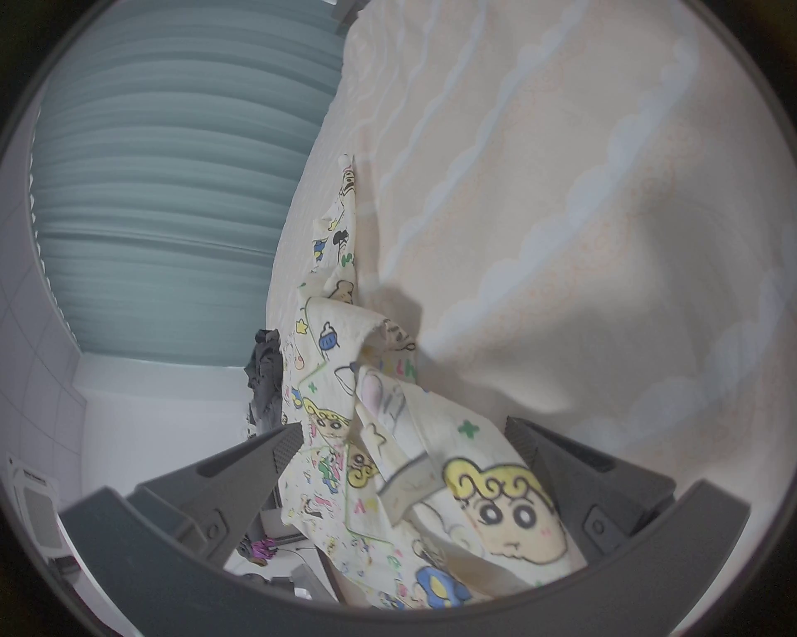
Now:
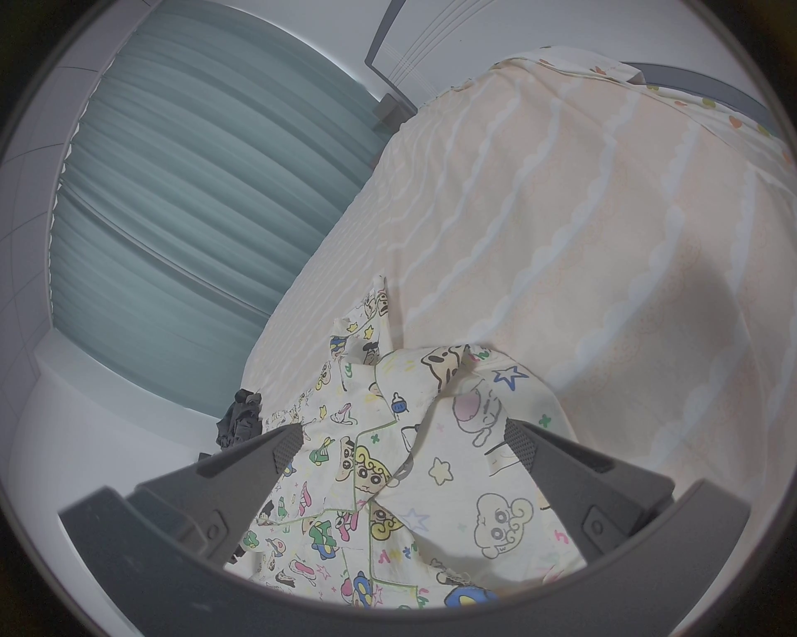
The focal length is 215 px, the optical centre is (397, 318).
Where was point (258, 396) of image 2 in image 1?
[276, 332]
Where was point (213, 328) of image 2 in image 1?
[227, 283]
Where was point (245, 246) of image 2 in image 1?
[232, 193]
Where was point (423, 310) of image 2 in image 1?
[396, 172]
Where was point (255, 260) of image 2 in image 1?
[247, 203]
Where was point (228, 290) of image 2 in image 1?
[229, 242]
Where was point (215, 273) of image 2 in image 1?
[211, 230]
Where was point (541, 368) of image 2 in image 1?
[560, 185]
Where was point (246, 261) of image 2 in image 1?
[237, 207]
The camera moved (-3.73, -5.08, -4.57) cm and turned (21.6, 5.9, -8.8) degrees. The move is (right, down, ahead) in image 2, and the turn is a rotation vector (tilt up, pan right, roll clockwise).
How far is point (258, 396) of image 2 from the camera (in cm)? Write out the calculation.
In image 1: (276, 332)
Lens distortion: too large to triangulate
Depth by eye ≈ 65.7 cm
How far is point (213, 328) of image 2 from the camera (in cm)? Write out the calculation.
In image 1: (227, 283)
Lens distortion: too large to triangulate
Depth by eye ≈ 142.5 cm
